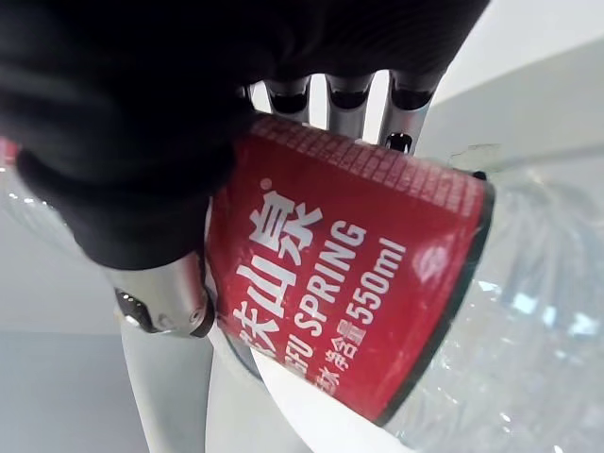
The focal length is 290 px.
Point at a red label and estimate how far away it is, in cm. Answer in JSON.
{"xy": [341, 238], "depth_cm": 6.3}
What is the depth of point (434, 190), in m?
0.065
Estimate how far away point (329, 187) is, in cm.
6.5
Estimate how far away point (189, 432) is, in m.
0.892
